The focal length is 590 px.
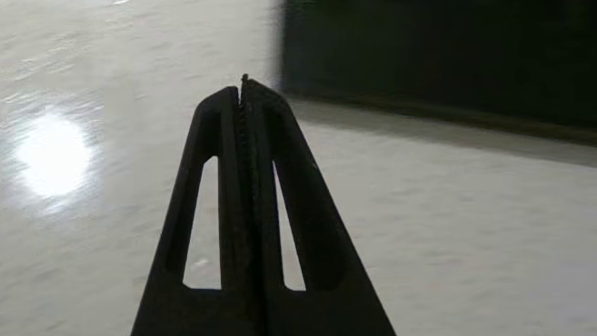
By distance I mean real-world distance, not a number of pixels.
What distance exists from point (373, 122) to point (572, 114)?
0.10 meters

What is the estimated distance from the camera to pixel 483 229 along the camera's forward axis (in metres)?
0.26

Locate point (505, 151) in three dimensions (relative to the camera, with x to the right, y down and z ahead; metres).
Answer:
(0.087, -0.008, 0.271)

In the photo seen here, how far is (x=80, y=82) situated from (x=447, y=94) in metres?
0.16

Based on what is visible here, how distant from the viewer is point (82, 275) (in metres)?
0.20

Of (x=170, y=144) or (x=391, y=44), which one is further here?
(x=391, y=44)

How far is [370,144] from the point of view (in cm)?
25.6

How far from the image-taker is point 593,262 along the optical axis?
0.848ft

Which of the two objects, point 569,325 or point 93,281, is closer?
point 93,281

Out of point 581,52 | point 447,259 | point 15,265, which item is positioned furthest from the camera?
point 581,52

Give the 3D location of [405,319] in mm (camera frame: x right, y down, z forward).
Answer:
(39, 57, 236)

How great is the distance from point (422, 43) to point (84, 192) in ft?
0.56

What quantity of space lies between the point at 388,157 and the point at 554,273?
0.253 ft

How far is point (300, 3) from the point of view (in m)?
0.28

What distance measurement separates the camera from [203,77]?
247mm

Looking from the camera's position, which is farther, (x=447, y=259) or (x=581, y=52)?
(x=581, y=52)

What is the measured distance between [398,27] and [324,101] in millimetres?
57

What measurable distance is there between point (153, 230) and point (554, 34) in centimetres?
21.9

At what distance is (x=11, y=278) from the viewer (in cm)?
19.5

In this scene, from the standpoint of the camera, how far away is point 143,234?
0.699 ft

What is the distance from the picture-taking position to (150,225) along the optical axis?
21.5cm

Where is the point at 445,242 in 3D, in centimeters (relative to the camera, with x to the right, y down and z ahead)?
(5.6, 2.9, 24.9)

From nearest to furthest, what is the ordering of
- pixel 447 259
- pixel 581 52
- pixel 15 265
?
1. pixel 15 265
2. pixel 447 259
3. pixel 581 52
